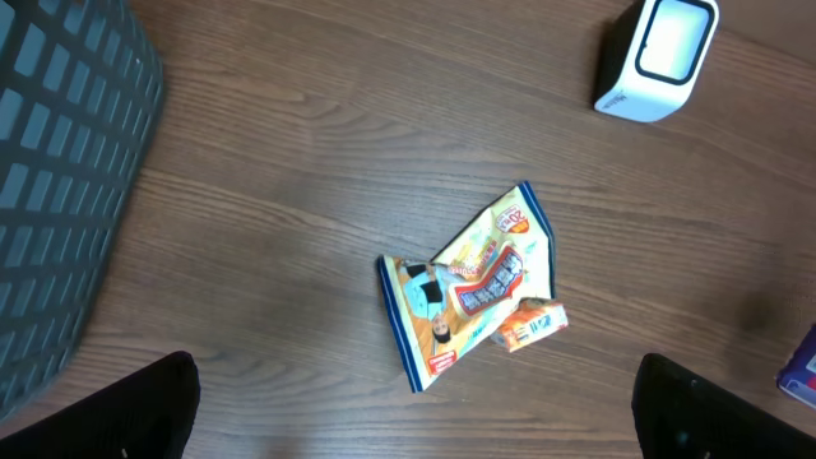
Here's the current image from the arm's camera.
Prompt: Which way is the yellow packet located at x=451, y=297, left or right of the gripper jaws?
Response: right

Prompt: Would a 0.2m advance of the TCP along its approach vector fall short of the yellow packet located at x=451, y=297? Reply YES or NO.
Response: YES

